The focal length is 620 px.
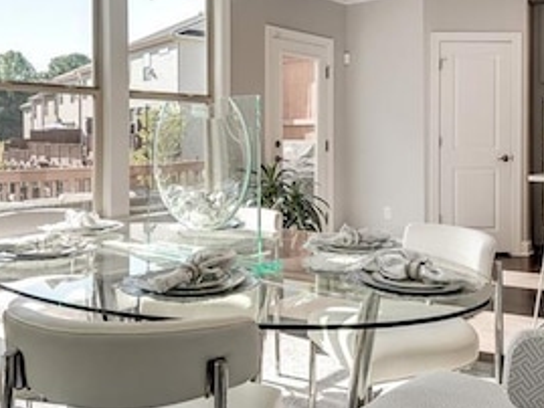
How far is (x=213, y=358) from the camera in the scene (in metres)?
1.24

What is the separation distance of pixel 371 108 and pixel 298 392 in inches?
153

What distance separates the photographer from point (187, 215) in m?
2.44

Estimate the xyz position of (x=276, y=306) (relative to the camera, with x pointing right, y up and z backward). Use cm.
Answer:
(1, -26, -168)

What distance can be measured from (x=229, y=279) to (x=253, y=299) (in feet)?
0.35

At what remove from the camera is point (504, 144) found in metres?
5.83

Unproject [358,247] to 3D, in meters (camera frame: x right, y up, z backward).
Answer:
(0.32, -0.15, -2.27)

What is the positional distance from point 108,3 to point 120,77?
501 mm

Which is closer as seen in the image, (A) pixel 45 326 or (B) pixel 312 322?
(A) pixel 45 326

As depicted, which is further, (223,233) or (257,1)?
(257,1)

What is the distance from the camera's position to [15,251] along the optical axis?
2265 millimetres

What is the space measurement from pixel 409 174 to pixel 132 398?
5.03 meters

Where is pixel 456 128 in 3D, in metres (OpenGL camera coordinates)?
(1.77, 0.74, -5.84)

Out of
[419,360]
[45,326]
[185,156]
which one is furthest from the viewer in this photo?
[185,156]

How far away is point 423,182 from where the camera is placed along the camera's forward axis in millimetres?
5848

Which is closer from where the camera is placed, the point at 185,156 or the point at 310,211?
the point at 185,156

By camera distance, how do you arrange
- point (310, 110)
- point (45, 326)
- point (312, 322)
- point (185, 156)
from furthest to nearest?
point (310, 110), point (185, 156), point (312, 322), point (45, 326)

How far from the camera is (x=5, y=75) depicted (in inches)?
145

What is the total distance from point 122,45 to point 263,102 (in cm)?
157

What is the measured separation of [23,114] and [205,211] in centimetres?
195

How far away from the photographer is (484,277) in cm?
199

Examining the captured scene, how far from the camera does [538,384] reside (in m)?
1.15

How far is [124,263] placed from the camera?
7.02 ft
